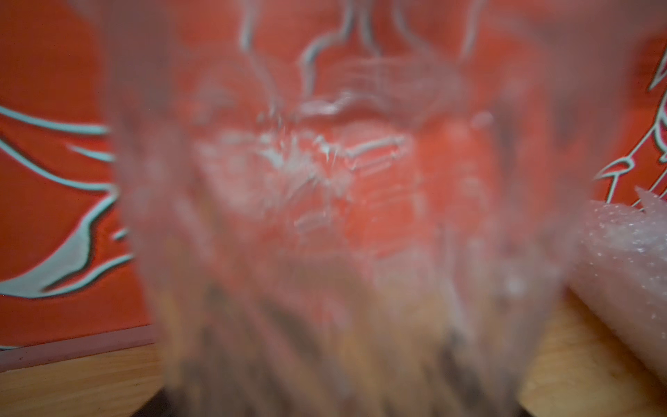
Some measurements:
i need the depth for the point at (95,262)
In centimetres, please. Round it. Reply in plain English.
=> Along the camera's viewing axis, the point at (95,262) is 19 centimetres out.
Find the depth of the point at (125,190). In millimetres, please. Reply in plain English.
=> The point at (125,190) has a depth from the camera of 182 millimetres.
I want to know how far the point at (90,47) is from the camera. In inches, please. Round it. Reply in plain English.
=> The z-distance from the camera to the point at (90,47) is 6 inches.
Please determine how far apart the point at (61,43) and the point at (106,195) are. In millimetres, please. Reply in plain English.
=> Between the point at (61,43) and the point at (106,195), the distance is 90 millimetres.
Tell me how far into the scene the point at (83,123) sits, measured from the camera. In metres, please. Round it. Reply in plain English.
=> Looking through the camera, the point at (83,123) is about 0.15 metres away.
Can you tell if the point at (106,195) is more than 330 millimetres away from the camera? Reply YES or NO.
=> NO
